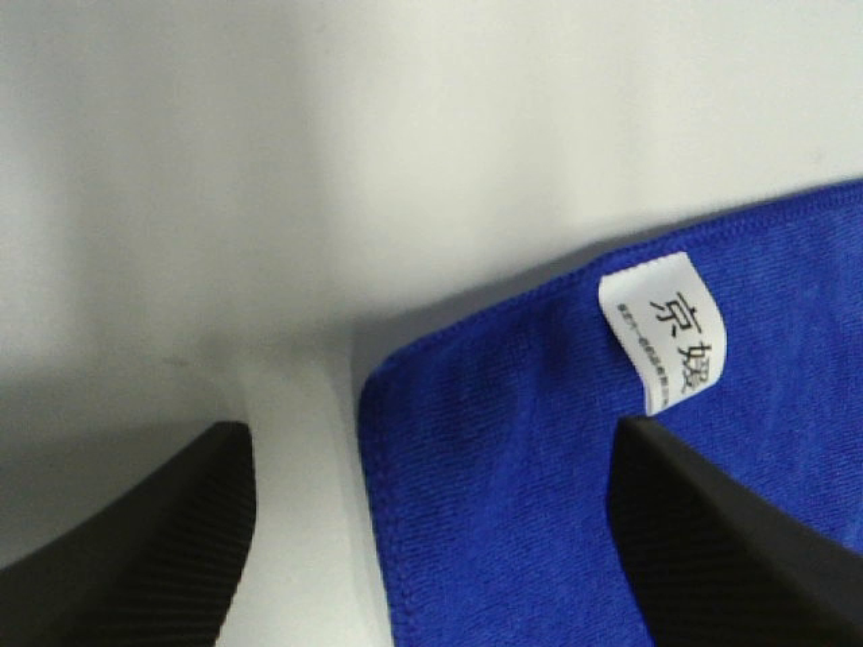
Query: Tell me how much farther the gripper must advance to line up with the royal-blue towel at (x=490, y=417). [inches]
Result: 0.9in.
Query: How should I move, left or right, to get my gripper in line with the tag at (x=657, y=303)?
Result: Hmm, right.
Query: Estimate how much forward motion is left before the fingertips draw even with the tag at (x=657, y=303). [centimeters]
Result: Approx. 3.9cm.
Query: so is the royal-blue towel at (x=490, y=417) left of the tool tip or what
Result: no
